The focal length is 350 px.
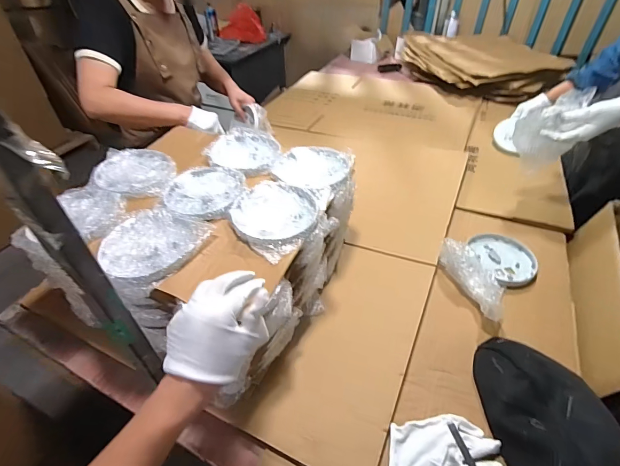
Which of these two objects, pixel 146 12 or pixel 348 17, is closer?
pixel 146 12

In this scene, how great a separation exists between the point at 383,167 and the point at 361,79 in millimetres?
686

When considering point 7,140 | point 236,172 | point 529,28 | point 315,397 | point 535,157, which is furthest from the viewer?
point 529,28

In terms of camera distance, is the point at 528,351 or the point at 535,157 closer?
the point at 528,351

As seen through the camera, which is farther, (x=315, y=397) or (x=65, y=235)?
(x=315, y=397)

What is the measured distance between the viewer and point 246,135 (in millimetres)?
731

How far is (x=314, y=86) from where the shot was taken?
142.3 centimetres

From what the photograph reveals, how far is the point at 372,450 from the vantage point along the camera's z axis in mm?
472

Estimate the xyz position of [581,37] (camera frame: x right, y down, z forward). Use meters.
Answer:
(1.123, -0.809, 1.473)

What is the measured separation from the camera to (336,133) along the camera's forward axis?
114.0cm

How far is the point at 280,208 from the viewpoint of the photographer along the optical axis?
1.877ft

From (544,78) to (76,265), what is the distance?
4.905 ft

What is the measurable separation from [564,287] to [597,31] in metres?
1.37

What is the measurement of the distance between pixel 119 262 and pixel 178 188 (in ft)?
0.57

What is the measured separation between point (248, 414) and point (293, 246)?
26.0 cm

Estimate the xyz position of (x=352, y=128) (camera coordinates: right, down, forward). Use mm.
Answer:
(140, -350, 1172)

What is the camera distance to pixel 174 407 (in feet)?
1.08

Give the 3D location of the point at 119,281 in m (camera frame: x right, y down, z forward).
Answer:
(-0.253, 0.065, 0.452)

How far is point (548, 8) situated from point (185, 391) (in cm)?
193.2

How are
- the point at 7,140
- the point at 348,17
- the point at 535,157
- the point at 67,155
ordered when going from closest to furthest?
the point at 7,140
the point at 535,157
the point at 348,17
the point at 67,155

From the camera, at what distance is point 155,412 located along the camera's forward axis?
33.0 cm

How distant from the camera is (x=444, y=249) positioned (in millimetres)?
700

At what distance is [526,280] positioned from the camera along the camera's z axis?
68.6 cm
